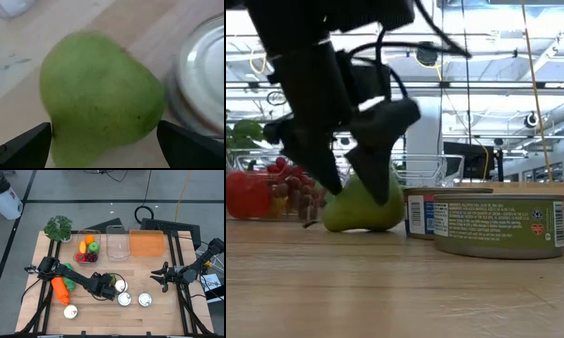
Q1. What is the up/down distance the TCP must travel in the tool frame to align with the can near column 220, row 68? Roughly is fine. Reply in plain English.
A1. Estimate: 4 centimeters up.

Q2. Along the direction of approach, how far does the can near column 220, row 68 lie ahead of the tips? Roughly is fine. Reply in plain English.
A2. Close to 1 centimeter.

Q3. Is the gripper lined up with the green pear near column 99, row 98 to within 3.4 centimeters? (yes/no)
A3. yes

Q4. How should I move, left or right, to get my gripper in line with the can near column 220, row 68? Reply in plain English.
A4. Right, that's it.

